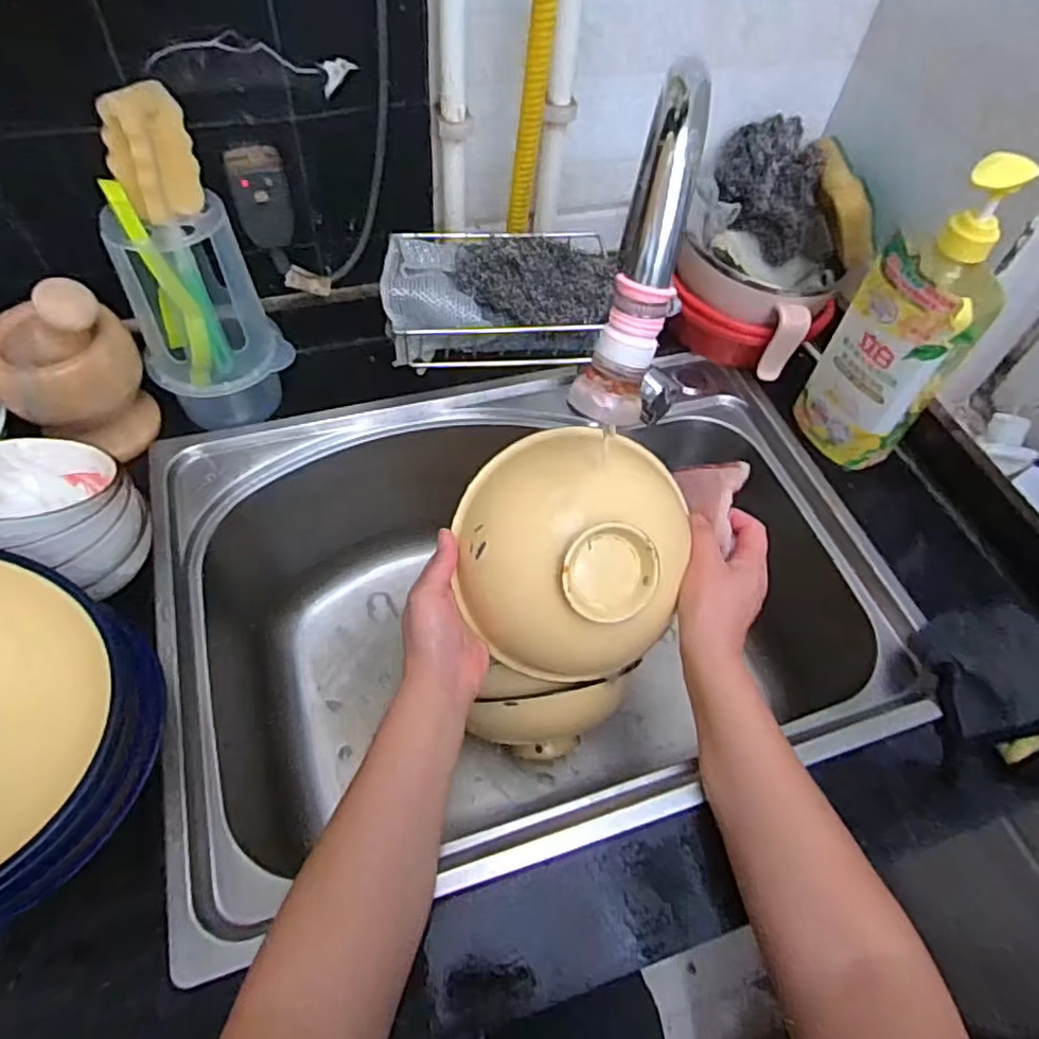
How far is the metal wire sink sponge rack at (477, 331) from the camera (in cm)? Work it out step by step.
Edge pixels: (384, 264), (608, 258)
Actual span ≈ 17.5 cm
Span in the image = √((608 - 384)² + (264 - 258)²) = 224 px
Focal length ≈ 680 px
Distance from the camera = focal length × actual span / span in the image = 680 × 17.5 / 224 = 53.1 cm
